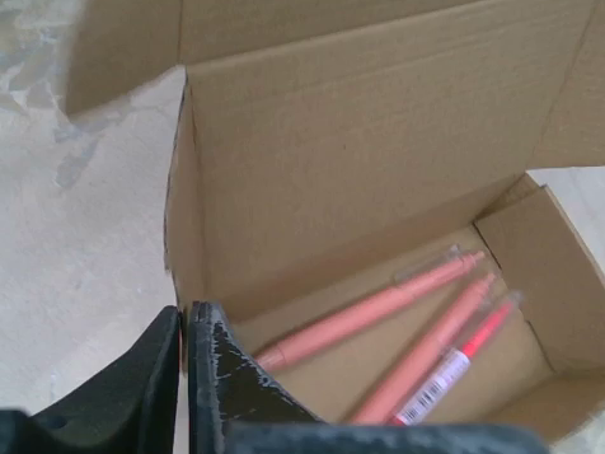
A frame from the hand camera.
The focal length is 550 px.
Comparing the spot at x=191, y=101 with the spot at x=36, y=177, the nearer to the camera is the spot at x=191, y=101.
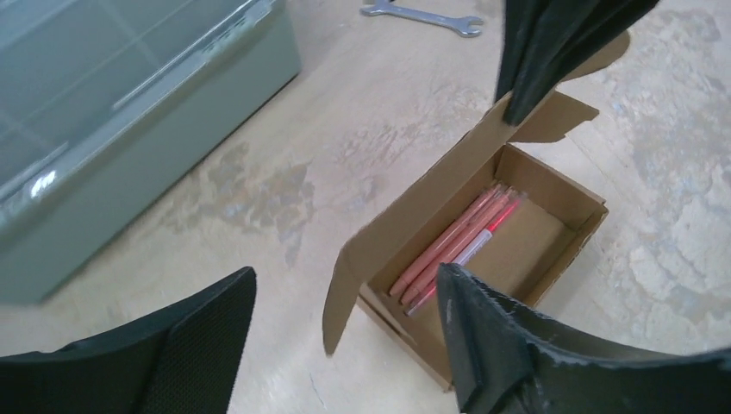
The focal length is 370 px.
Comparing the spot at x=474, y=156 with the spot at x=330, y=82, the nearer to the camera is the spot at x=474, y=156.
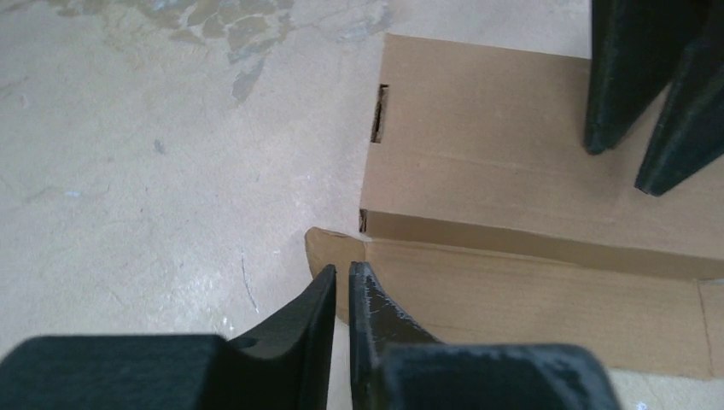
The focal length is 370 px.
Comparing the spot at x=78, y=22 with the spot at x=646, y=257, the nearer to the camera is the spot at x=646, y=257.
